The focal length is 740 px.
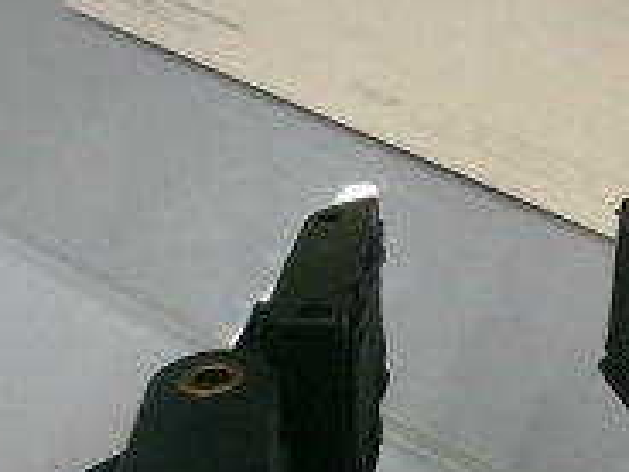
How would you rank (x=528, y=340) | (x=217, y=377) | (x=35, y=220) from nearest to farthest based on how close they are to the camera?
(x=217, y=377)
(x=528, y=340)
(x=35, y=220)

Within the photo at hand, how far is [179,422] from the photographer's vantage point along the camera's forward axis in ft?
0.236

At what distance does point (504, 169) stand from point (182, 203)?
0.083m

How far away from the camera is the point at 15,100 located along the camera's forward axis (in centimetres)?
22.3

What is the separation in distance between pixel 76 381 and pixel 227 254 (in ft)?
0.142

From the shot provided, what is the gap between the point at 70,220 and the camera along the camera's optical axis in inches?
7.66

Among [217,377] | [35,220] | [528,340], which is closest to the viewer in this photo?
[217,377]

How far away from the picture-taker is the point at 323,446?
8.3cm

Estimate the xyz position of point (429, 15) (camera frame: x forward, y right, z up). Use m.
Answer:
(0.236, 0.037, 0.069)

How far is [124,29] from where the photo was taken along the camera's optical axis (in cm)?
23.9

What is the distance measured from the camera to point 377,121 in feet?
0.682

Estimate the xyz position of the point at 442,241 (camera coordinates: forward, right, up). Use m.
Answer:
(0.181, 0.032, -0.001)

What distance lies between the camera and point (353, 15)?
23.8 centimetres

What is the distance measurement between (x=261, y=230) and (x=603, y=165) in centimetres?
9.2

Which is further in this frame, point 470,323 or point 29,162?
point 29,162

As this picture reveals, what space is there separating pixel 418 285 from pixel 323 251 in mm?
82

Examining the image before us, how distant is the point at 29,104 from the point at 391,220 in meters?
0.106

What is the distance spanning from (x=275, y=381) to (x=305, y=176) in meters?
0.124

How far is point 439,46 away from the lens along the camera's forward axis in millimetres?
227

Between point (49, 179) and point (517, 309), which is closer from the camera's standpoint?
point (517, 309)

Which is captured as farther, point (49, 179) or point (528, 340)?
point (49, 179)

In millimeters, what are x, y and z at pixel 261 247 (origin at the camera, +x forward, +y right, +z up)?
(185, -12, -3)

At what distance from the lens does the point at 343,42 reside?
23.0cm
